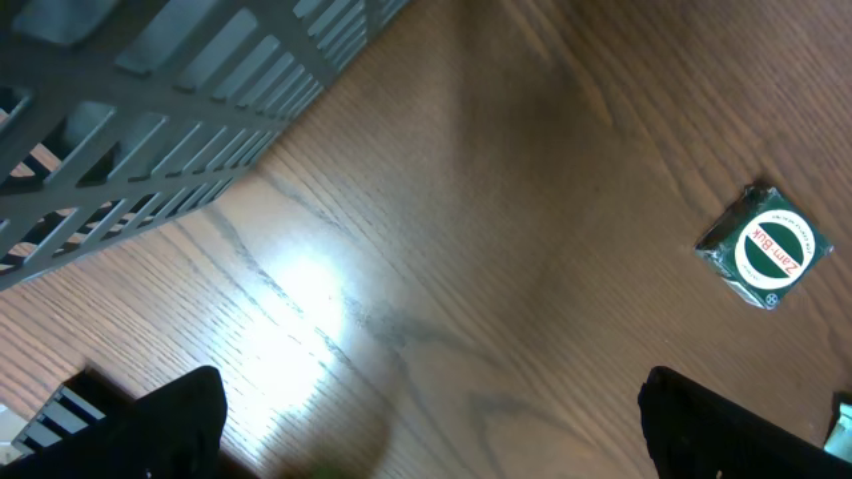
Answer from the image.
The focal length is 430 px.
1. Would a 0.11 m slot accommodate the green packet at <762, 246> widthwise? Yes or no?
Yes.
2. distance from camera to the green packet at <762, 246> (m)?
0.301 m.
